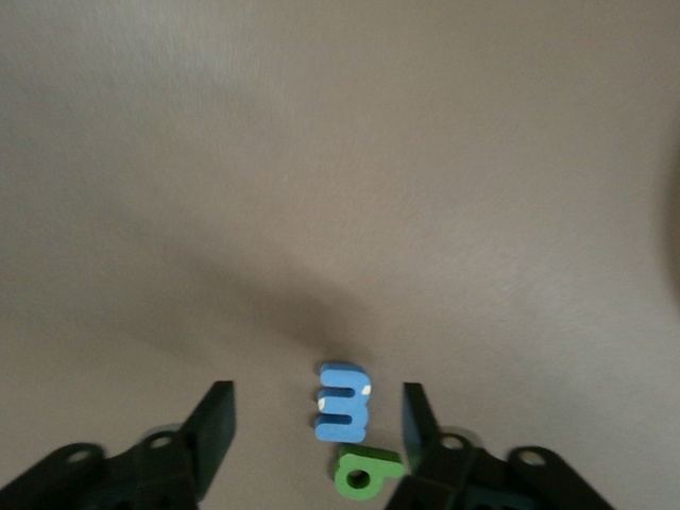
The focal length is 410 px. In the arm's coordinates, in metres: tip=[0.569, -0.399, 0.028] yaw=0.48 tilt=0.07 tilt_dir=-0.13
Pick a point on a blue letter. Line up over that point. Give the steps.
Blue letter: pixel (342, 402)
Going straight down, the gripper lands at: (317, 380)
Gap right in the picture ~ 0.011 m
Gap up in the picture ~ -0.008 m
Picture right, in the arm's axes = (cos(yaw), sin(yaw)) = (cos(0.48), sin(0.48)) = (0.887, 0.462)
Picture up, in the arm's axes = (-sin(yaw), cos(yaw)) = (-0.462, 0.887)
Move = gap right * picture right + gap up * picture up = 0.011 * (0.887, 0.462) + (-0.008) * (-0.462, 0.887) = (0.013, -0.002) m
Target = tip + move = (0.569, -0.399) + (0.013, -0.002) = (0.582, -0.401) m
Length of the move = sqrt(0.013**2 + (-0.002)**2) = 0.013 m
Lined up to begin with (within 0.02 m)? 0.013 < 0.02, so yes
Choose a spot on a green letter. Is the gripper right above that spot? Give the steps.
Green letter: pixel (367, 470)
Going straight down, the gripper lands at: (317, 380)
Gap right in the picture ~ 0.023 m
Gap up in the picture ~ -0.043 m
Picture right, in the arm's axes = (cos(yaw), sin(yaw)) = (cos(0.48), sin(0.48)) = (0.887, 0.462)
Picture up, in the arm's axes = (-sin(yaw), cos(yaw)) = (-0.462, 0.887)
Move = gap right * picture right + gap up * picture up = 0.023 * (0.887, 0.462) + (-0.043) * (-0.462, 0.887) = (0.040, -0.028) m
Target = tip + move = (0.569, -0.399) + (0.040, -0.028) = (0.609, -0.427) m
Length of the move = sqrt(0.040**2 + (-0.028)**2) = 0.049 m
Lined up (within 0.02 m)? 0.049 >= 0.02, so no
